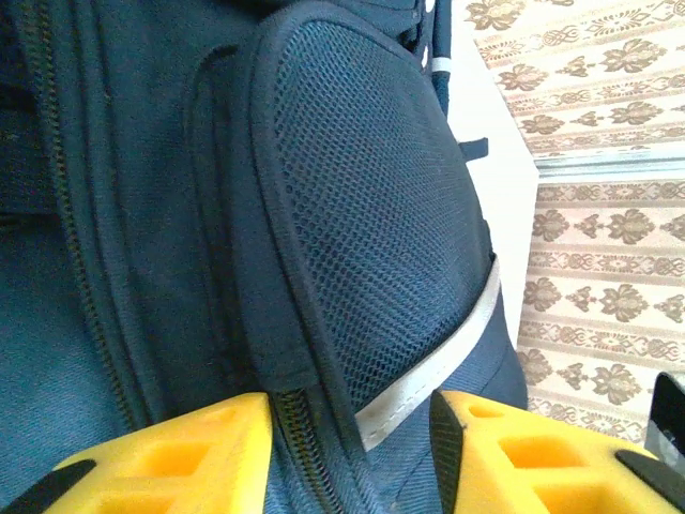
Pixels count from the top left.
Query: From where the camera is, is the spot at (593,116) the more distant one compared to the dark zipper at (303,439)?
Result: yes
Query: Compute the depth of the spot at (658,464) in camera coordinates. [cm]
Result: 6.0 cm
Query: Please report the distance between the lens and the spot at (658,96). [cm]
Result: 59.0 cm
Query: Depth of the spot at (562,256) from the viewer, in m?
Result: 0.807 m
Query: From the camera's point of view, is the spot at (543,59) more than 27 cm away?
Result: yes
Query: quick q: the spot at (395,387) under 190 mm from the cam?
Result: yes
